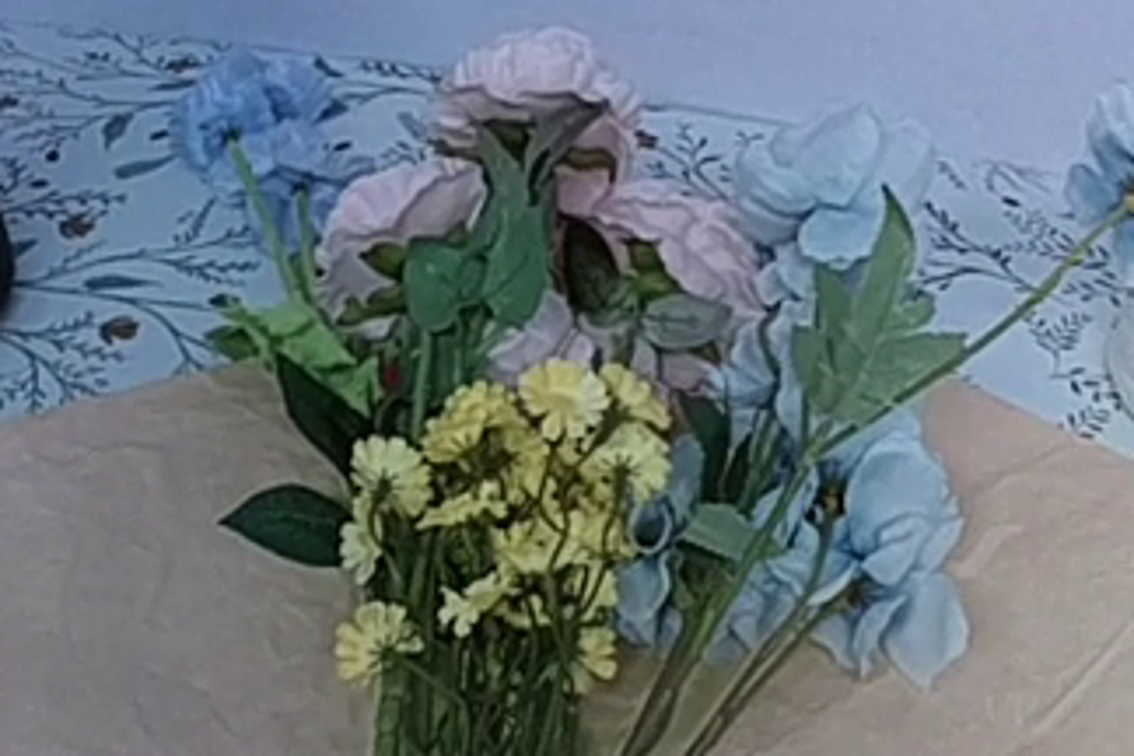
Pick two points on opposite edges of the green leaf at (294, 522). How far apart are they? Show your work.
True size ≈ 2.7 cm
Opposite edges: (246, 501), (336, 540)
Size in pixels = √((336 − 246)² + (540 − 501)²) = 98 px
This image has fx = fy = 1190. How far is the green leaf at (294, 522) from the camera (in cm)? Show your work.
Depth = focal length × true size / size in pixels = 1190 × 2.7 / 98 = 32.8 cm
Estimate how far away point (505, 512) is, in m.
0.301
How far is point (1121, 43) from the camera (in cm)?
49.5
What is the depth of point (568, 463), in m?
0.319
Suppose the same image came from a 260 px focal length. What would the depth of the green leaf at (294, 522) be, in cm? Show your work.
Depth = focal length × true size / size in pixels = 260 × 2.7 / 98 = 7.2 cm
